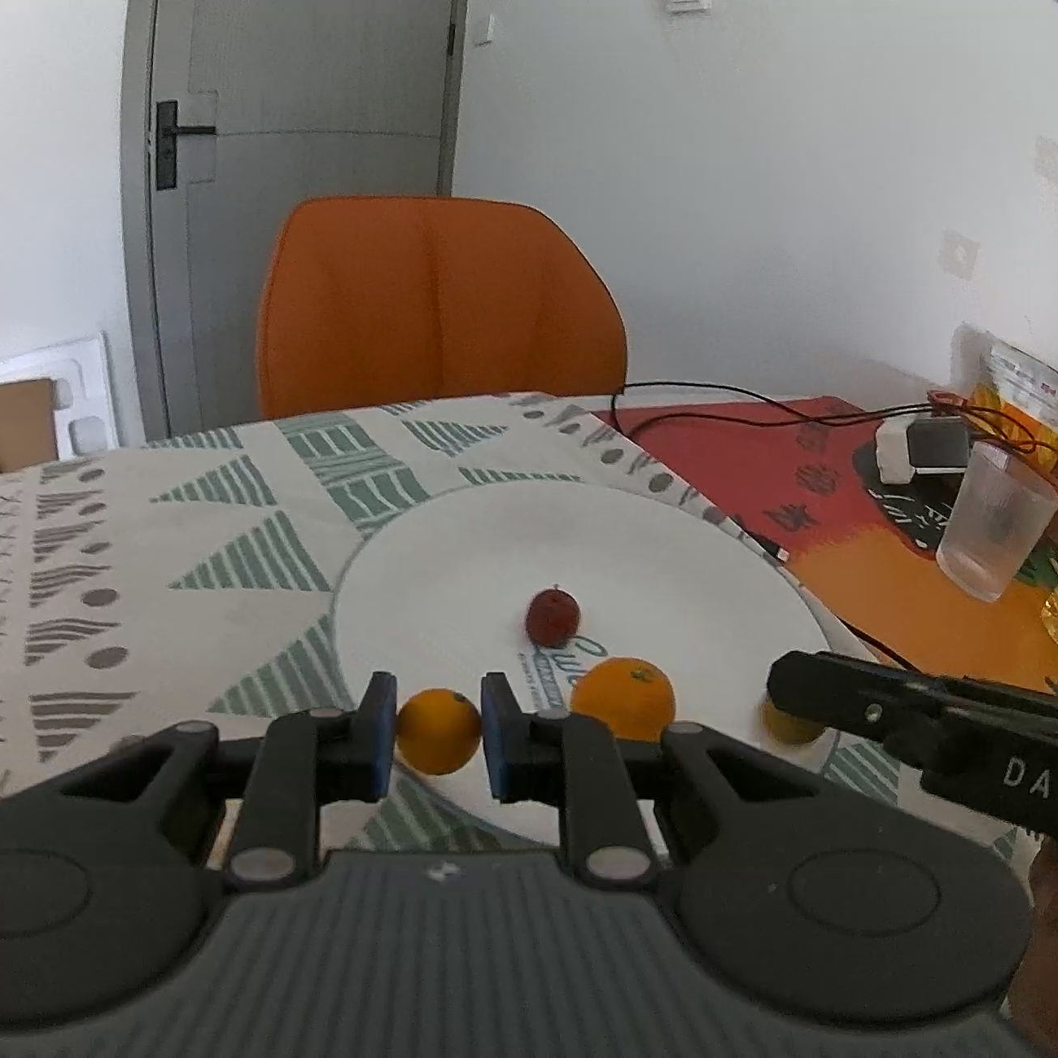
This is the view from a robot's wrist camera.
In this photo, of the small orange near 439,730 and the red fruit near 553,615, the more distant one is the red fruit.
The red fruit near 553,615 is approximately 0.024 m in width.
